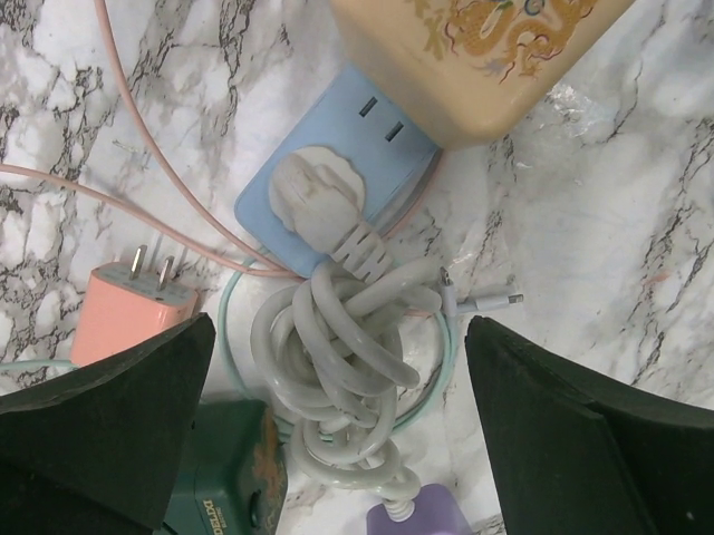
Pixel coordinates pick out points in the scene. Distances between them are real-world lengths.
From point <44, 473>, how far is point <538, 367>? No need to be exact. The real-world distance between point <44, 473> and point <538, 367> is approximately 4 inches.
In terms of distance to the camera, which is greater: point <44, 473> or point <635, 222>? Comparing point <44, 473> with point <635, 222>, the object at greater depth is point <635, 222>.
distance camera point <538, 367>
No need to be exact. The camera is separated from point <538, 367> by 4 inches.
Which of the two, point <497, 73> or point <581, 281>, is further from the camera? For point <497, 73> versus point <581, 281>, the deeper object is point <581, 281>.
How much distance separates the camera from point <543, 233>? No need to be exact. The distance between the camera and point <543, 233> comes out to 8 inches.
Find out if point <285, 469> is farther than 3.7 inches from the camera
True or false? true
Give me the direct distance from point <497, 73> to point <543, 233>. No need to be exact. From point <497, 73> to point <543, 233> it is 5 inches.
